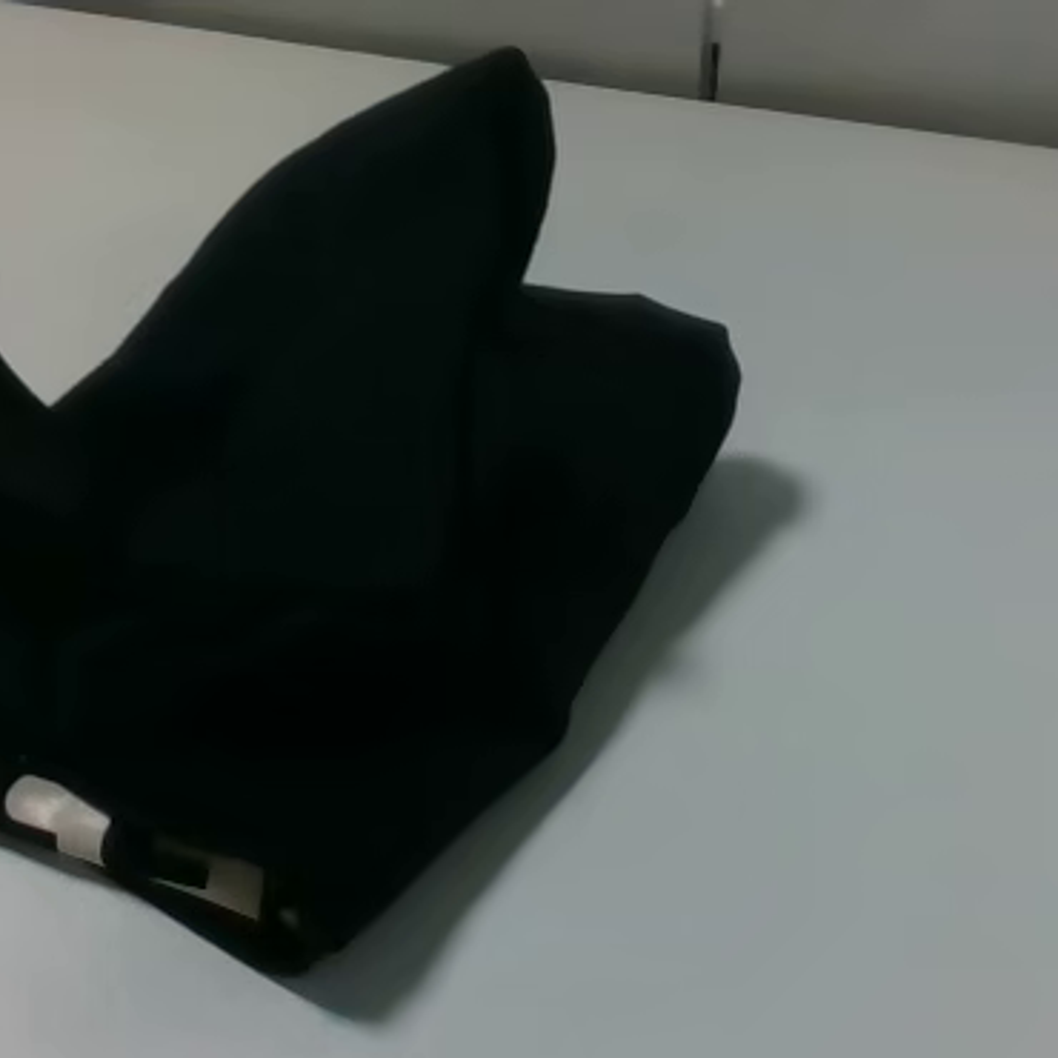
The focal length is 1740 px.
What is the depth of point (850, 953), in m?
0.44
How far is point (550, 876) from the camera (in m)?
0.45
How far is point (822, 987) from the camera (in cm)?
42.9
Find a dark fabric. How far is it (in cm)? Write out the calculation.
Pixel: (381, 473)
Opposite edges: (120, 351), (555, 744)
Size in the image = √((555 − 120)² + (744 − 351)²) = 586 px
True size ≈ 15.5 cm
Depth = focal length × true size / size in the image = 1740 × 15.5 / 586 = 46.0 cm
